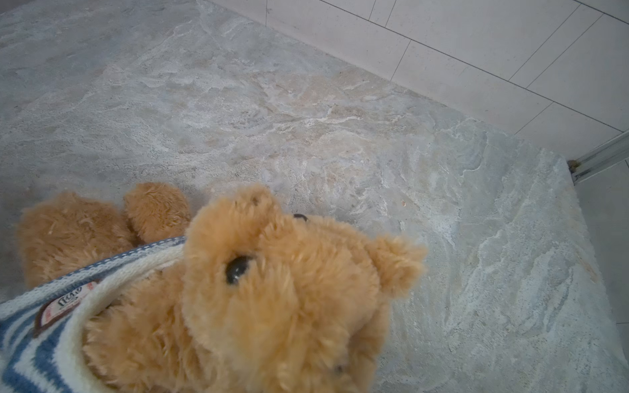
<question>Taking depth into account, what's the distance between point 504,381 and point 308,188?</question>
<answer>12.9 inches</answer>
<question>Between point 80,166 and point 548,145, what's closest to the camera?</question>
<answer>The nearer one is point 80,166.</answer>
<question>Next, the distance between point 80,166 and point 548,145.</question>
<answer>They're about 34.3 inches apart.</answer>
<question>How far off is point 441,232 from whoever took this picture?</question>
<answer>14.1 inches.</answer>
